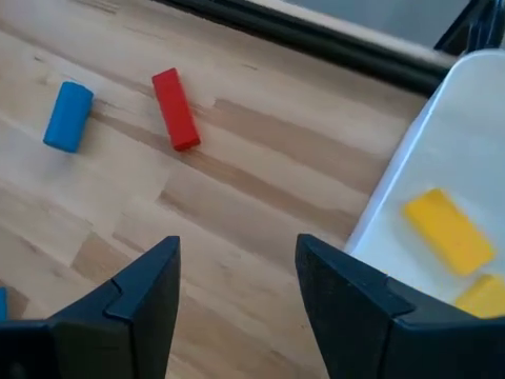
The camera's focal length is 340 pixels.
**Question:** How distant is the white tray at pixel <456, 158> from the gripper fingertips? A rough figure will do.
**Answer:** 26 cm

